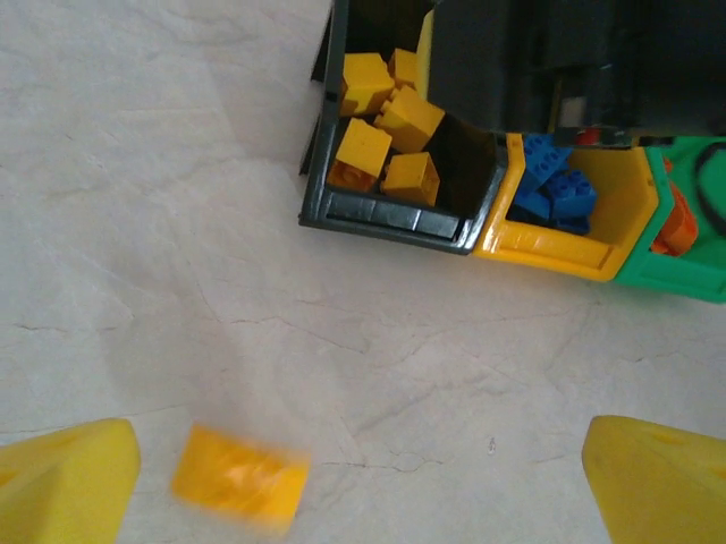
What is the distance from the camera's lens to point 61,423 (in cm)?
22.5

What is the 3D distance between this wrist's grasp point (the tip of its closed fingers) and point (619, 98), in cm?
14.0

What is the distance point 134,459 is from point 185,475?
16.0cm

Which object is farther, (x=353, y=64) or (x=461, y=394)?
(x=353, y=64)

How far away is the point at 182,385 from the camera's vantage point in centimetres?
24.9

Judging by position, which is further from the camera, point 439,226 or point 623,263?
point 623,263

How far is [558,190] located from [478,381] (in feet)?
0.507

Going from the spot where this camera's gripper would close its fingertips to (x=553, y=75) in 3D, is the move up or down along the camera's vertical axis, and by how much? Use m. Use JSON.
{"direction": "up", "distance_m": 0.106}

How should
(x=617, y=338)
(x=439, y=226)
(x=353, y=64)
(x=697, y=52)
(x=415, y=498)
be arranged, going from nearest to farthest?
(x=697, y=52), (x=415, y=498), (x=439, y=226), (x=353, y=64), (x=617, y=338)

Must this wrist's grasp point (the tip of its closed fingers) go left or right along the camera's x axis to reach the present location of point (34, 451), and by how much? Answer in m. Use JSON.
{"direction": "left", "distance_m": 0.055}

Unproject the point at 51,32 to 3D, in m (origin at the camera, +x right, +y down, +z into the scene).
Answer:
(-0.210, -0.167, 0.304)

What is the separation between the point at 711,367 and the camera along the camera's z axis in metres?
0.375

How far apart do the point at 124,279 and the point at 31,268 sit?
48mm

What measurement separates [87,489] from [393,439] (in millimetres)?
218

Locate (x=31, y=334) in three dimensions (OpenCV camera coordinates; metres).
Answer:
(-0.174, 0.033, 0.235)

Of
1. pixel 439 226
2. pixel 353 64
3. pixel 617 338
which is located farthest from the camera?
pixel 617 338

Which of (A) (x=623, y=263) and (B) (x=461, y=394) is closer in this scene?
(B) (x=461, y=394)

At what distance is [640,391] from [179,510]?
0.335 meters

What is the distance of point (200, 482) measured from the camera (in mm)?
229

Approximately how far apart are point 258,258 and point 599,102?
8.30 inches

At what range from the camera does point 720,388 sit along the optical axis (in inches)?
14.56

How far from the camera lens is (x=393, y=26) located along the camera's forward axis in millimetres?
330

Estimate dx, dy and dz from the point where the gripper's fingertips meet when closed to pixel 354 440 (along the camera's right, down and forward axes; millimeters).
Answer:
(-2, 65, 174)

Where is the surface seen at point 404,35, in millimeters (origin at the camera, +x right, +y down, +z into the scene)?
(37, -182, 337)

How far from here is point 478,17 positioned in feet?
0.529

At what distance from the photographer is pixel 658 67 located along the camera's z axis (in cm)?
13.9

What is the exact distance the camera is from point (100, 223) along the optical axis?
0.267m
